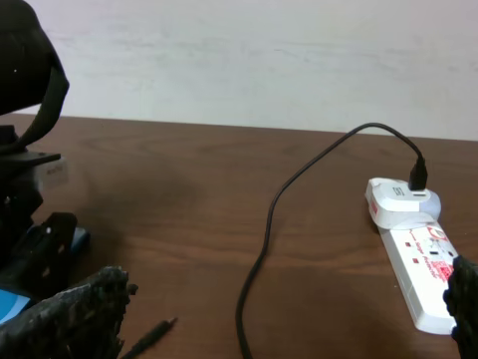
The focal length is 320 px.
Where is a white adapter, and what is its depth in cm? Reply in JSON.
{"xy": [404, 209], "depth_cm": 34.0}
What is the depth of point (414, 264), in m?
0.295
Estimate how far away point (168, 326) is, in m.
0.255
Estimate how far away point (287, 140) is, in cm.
56.2
